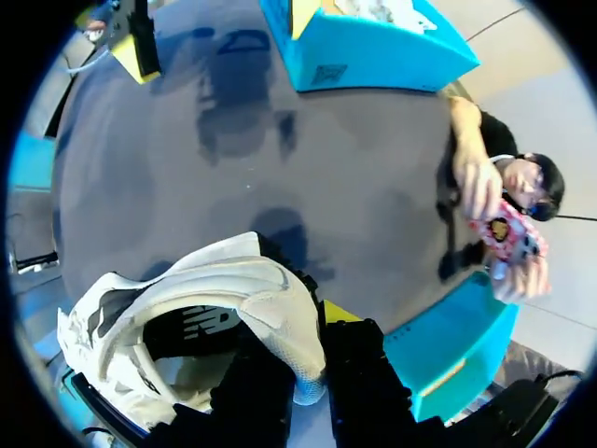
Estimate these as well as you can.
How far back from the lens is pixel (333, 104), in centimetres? 24.0cm
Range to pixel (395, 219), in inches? 10.7in
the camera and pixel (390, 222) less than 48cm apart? Yep
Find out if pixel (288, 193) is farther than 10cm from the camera Yep
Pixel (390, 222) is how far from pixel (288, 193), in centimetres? 15.0cm
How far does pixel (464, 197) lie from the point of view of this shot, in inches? 9.3in
